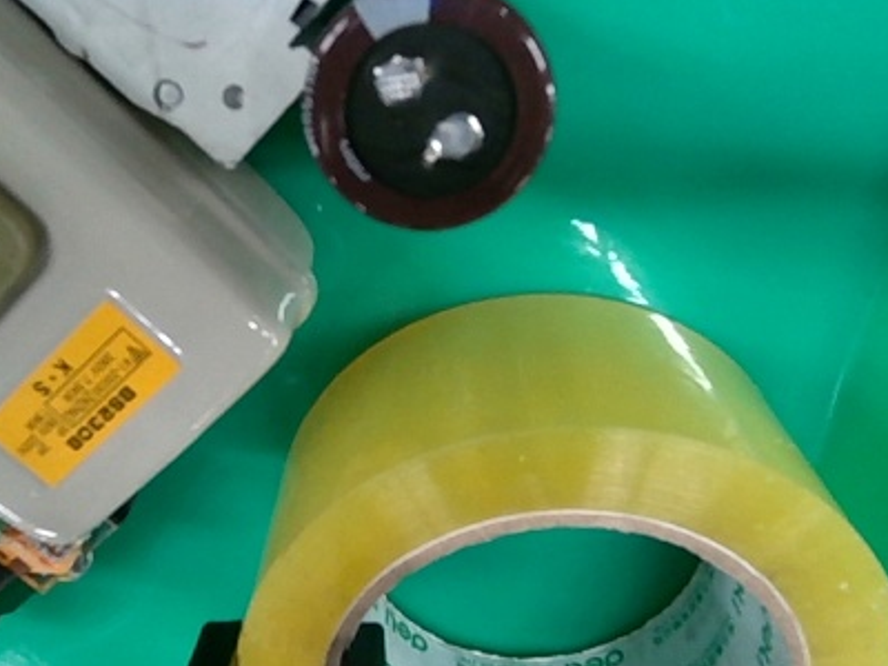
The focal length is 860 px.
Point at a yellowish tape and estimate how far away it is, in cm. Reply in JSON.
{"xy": [584, 471], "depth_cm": 12.0}
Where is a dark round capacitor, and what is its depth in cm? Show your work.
Position in the image: (429, 103)
Endpoints: (351, 203), (507, 8)
Apparent size = √((507 − 351)² + (203 − 8)²) = 250 px
True size ≈ 2.9 cm
Distance from the camera = focal length × true size ÷ apparent size = 860 × 2.9 ÷ 250 = 10.0 cm
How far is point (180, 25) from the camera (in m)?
0.114
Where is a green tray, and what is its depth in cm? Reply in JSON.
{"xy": [804, 72], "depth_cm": 14.2}
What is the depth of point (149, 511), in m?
0.191
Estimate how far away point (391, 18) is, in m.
0.098
